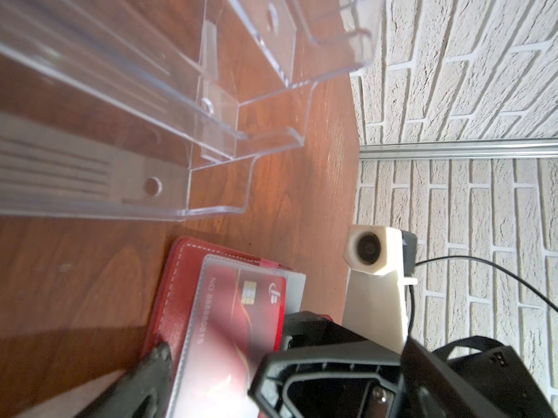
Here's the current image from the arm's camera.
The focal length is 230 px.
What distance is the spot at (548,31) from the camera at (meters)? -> about 0.349m
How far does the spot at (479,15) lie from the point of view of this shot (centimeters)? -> about 34.7cm
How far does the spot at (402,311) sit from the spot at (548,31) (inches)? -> about 19.5in
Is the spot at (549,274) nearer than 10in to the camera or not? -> no
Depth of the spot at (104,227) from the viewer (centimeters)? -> about 7.7cm
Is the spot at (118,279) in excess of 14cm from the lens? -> no
